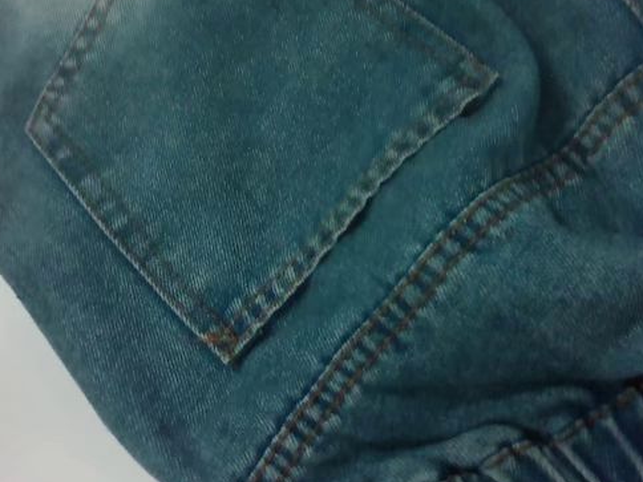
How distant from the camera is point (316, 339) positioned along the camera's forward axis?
23.2 centimetres

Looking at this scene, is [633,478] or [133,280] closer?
[633,478]

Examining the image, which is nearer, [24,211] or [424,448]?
[424,448]

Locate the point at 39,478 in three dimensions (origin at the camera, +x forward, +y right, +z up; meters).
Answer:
(0.252, -0.087, -0.073)

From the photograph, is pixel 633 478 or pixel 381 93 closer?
pixel 633 478

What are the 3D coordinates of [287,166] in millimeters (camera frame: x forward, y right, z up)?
(256, -11, 24)

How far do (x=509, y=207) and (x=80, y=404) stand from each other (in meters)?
0.145

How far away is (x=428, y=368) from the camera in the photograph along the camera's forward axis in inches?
8.74

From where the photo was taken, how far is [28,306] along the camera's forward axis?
0.853 ft

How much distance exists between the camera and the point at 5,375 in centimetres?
26.4

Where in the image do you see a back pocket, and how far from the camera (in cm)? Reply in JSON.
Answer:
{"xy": [253, 129], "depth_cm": 26.2}

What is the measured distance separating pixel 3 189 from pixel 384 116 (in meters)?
0.134

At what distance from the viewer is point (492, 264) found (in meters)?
0.224

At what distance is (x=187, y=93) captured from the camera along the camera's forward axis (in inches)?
10.69

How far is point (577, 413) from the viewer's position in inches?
8.66

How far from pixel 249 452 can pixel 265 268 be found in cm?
5.4

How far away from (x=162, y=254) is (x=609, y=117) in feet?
0.464

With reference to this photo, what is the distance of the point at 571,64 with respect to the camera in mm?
236
